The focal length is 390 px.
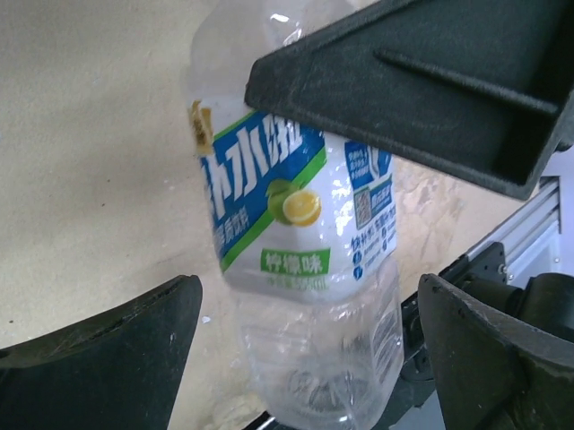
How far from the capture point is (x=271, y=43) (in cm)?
11.4

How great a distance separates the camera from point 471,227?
449 millimetres

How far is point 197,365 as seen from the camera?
0.881ft

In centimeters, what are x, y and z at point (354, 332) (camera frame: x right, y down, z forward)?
(2.6, 4.5, 14.4)

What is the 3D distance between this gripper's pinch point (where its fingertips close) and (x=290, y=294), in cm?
1.9

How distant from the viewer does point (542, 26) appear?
0.305ft

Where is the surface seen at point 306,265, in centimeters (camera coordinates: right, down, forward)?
(0.6, 1.6, 12.3)

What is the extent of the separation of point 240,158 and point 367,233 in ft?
0.157

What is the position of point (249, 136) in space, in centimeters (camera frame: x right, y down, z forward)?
(-1.1, -2.3, 11.6)

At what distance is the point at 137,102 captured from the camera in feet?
0.756

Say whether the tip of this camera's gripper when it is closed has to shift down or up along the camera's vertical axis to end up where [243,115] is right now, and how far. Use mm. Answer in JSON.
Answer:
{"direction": "up", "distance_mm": 55}

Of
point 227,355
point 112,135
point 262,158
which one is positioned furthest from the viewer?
point 227,355

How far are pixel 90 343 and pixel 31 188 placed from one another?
0.155 meters

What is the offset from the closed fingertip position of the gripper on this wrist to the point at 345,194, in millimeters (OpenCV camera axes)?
(10, -32, -29)

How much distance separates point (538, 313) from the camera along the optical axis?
0.333m

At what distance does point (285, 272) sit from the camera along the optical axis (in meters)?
0.127

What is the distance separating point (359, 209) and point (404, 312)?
0.299 metres

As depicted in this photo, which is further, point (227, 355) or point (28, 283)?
point (227, 355)

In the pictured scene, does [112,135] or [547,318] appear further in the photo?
[547,318]

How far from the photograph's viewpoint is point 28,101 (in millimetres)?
203

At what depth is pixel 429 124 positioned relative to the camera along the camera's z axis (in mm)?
102

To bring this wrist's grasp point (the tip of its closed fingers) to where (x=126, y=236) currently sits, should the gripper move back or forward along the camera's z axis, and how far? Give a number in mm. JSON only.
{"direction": "forward", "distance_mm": 87}

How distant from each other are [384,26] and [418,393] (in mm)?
414

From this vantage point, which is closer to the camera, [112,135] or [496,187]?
[496,187]

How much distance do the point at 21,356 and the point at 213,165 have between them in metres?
0.072

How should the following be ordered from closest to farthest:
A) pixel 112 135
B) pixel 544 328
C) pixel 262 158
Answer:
1. pixel 262 158
2. pixel 112 135
3. pixel 544 328

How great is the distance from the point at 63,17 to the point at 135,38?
0.034 meters
